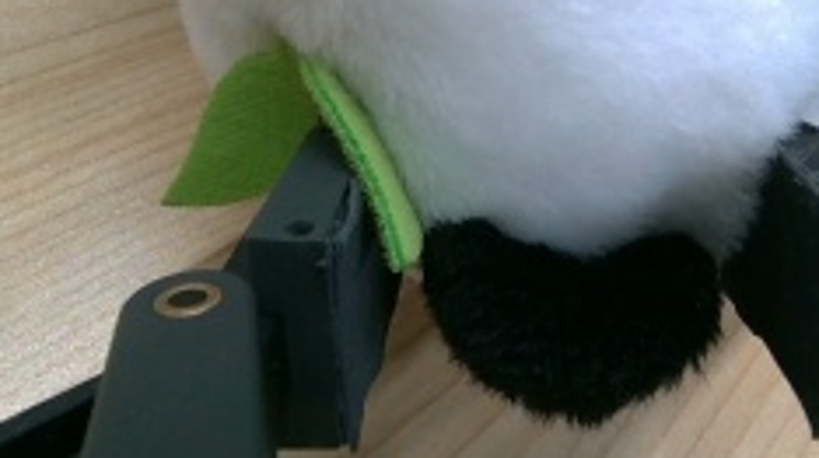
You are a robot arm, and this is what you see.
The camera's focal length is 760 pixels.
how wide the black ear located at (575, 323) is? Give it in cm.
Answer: 1.9 centimetres
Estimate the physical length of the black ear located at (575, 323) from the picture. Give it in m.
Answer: 0.032 metres
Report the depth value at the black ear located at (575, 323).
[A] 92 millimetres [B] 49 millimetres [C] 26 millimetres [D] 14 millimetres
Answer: [A]
